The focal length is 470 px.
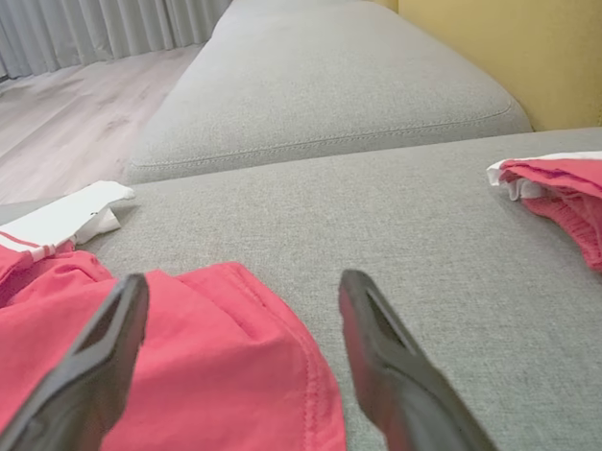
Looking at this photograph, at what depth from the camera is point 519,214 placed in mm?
322

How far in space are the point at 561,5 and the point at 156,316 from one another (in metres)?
0.60

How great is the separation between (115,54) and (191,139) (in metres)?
3.44

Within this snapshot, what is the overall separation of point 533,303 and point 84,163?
1689 mm

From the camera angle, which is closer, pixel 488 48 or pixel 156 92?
pixel 488 48

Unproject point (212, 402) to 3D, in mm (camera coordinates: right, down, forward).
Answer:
(-37, 74, 191)

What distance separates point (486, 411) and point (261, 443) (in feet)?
0.30

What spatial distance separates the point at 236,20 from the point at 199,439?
161.9cm

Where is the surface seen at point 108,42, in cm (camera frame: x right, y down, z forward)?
(-147.5, -141.1, 353.3)

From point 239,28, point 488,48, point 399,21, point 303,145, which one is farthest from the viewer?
point 239,28

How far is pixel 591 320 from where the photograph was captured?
0.779 ft

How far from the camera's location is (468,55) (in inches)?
35.33

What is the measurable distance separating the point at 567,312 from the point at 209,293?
0.17 metres

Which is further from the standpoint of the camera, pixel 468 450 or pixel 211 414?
pixel 211 414

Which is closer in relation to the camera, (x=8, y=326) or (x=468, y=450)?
(x=468, y=450)

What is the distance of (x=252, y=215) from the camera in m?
0.35

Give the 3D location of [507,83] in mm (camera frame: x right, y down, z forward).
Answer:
(295, -205, 736)

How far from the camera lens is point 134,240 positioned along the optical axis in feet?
1.11

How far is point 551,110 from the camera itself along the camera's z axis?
24.89 inches

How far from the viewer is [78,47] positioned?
3545 millimetres

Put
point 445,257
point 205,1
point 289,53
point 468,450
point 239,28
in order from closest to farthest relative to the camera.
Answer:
1. point 468,450
2. point 445,257
3. point 289,53
4. point 239,28
5. point 205,1

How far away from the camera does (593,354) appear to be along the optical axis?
0.22m

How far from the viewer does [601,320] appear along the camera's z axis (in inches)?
9.33
